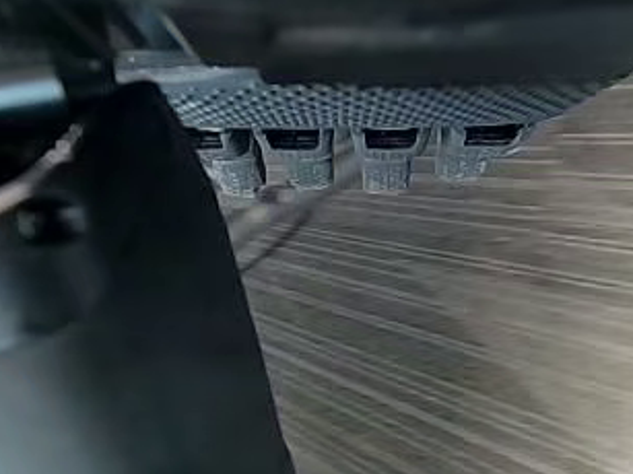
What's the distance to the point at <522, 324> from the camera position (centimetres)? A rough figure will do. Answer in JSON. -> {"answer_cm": 80}
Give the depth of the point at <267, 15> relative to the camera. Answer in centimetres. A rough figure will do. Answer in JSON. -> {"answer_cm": 6}
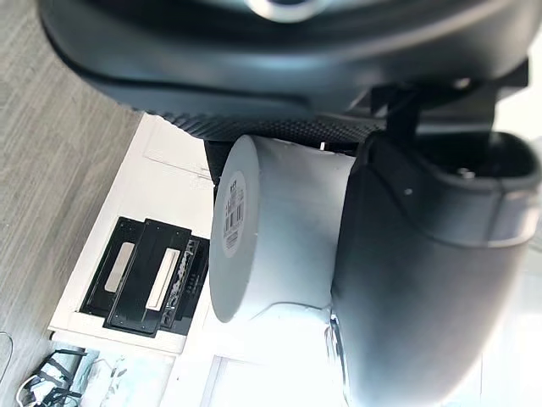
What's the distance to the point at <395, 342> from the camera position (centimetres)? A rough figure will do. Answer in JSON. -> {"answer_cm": 6}
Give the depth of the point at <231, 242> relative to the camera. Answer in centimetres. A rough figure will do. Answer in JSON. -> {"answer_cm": 8}
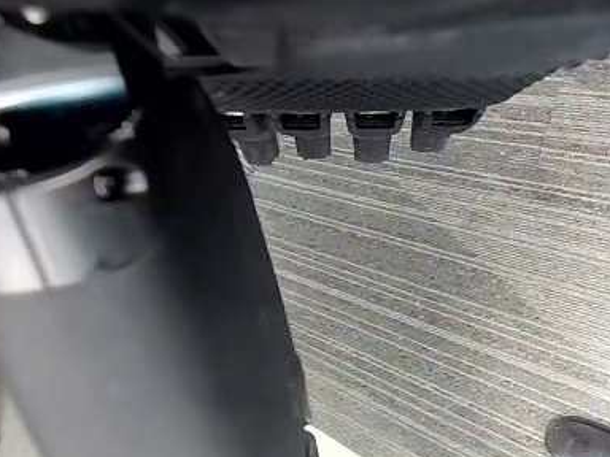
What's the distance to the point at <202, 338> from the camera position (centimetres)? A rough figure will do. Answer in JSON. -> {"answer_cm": 6}
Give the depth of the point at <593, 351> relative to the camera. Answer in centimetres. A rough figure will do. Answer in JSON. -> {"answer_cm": 59}
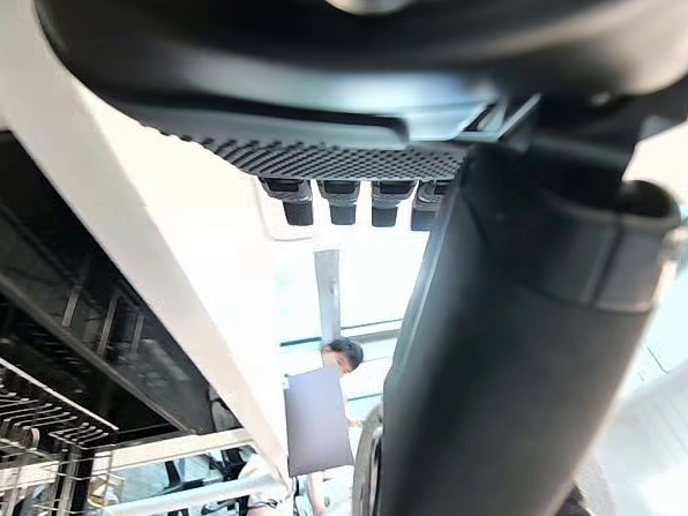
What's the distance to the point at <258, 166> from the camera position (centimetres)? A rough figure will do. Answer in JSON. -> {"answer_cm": 9}
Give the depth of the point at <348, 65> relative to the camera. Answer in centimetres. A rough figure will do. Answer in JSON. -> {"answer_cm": 5}
